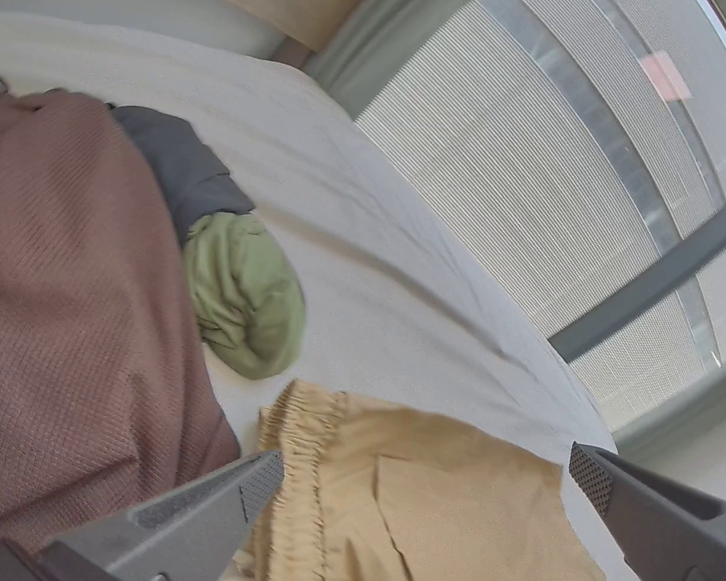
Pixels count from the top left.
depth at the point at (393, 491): 7 inches
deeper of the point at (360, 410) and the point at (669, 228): the point at (669, 228)
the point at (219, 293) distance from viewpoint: 8 inches
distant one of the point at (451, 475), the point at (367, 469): the point at (451, 475)
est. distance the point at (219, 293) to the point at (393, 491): 7 inches
